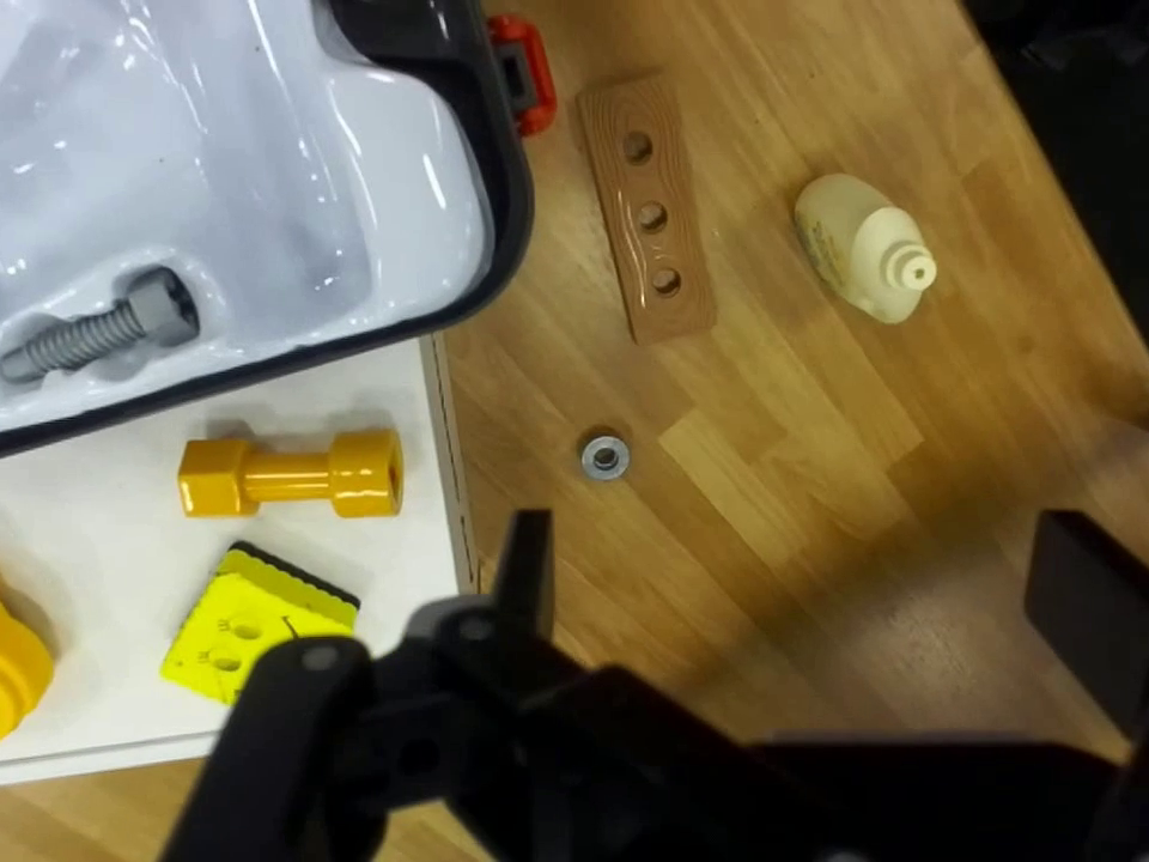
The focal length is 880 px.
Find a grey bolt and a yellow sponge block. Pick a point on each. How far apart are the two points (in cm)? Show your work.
Grey bolt: pixel (107, 326), depth ≈ 23.8 cm
Yellow sponge block: pixel (249, 624), depth ≈ 31.4 cm
Gap across the image ≈ 9.7 cm
Depth gap = 31.4 - 23.8 = 7.6 cm
Total distance = sqrt(gap across the image^2 + depth gap^2) = sqrt(9.7^2 + 7.6^2) = 12.3 cm
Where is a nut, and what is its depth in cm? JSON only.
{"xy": [605, 459], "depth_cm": 45.5}
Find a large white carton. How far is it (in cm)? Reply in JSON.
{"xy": [107, 479], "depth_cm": 30.3}
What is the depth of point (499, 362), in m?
0.428
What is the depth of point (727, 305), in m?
0.431
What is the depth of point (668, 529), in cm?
47.8
